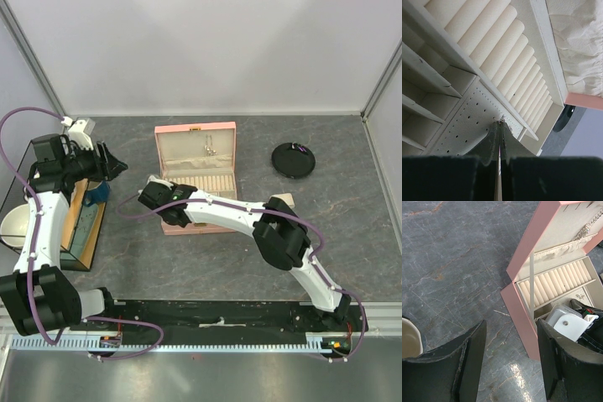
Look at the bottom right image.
Using depth, how far is the spot at pixel (539, 390) from the lid @ (588, 228), in inches? -> Approx. 14.1 inches.
Using depth, how far is the spot at pixel (480, 363) from the spot at pixel (460, 322), in inches? -> Approx. 9.3 inches.
Using depth, how far is the spot at pixel (601, 220) from the spot at pixel (475, 364), in inches? -> Approx. 13.9 inches.
Using depth, how far is the spot at pixel (413, 238) from the spot at pixel (460, 344), in inches? -> Approx. 13.5 inches.
distance from camera to the lid @ (588, 228), in inches? -> Approx. 11.6 inches.
